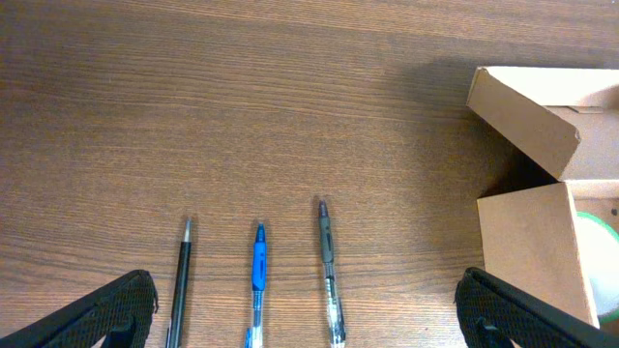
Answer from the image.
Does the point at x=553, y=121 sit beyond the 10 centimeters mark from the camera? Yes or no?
Yes.
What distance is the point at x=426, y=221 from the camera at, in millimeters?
306 millimeters.
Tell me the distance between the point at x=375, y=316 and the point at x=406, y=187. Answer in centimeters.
12.5 centimeters.
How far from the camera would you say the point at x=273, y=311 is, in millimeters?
276 millimeters.
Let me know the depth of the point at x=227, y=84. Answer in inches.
12.5 inches.
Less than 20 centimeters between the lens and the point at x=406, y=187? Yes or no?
No.
